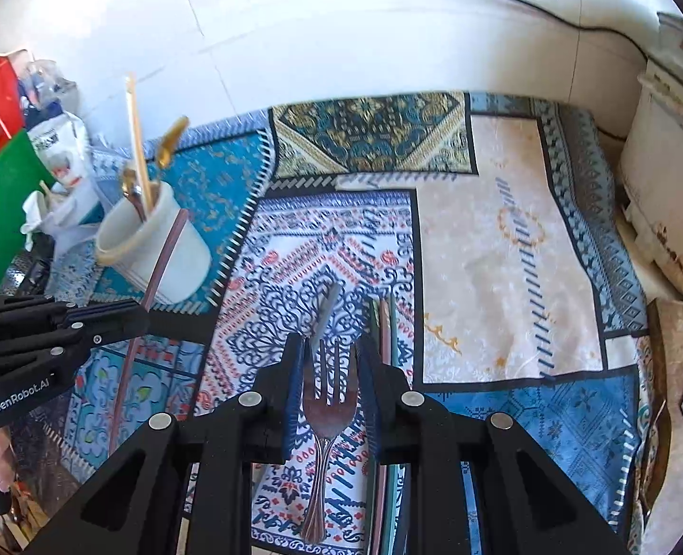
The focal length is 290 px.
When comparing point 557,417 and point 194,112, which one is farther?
point 194,112

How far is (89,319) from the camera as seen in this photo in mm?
112

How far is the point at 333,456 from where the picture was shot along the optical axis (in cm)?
17.2

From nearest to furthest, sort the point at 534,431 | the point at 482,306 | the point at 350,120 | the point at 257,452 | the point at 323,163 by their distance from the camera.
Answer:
the point at 257,452 → the point at 534,431 → the point at 482,306 → the point at 350,120 → the point at 323,163

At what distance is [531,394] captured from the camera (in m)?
0.167

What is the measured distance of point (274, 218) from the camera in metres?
0.302

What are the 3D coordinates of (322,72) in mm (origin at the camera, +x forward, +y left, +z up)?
(278, 19, 236)

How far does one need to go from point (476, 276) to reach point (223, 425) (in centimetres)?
22.0

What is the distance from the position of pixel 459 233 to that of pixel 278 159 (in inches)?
9.55

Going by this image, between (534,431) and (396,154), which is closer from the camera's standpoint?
(534,431)

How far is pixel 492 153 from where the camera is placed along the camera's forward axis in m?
0.290

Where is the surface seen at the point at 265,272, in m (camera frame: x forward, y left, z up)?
(0.264, 0.070, 0.005)

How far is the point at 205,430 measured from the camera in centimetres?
6.6

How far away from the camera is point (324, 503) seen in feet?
0.503

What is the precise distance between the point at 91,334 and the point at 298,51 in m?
0.331

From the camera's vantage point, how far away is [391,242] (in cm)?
26.0

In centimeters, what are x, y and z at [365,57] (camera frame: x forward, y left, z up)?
(25.7, -3.0, 24.2)

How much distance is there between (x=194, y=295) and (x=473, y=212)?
0.937 ft

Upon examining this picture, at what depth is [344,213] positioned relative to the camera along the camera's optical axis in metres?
0.287

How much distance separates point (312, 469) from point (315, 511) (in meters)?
0.032

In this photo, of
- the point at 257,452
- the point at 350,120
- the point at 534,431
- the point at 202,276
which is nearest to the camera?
the point at 257,452

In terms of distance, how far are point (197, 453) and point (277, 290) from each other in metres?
0.193
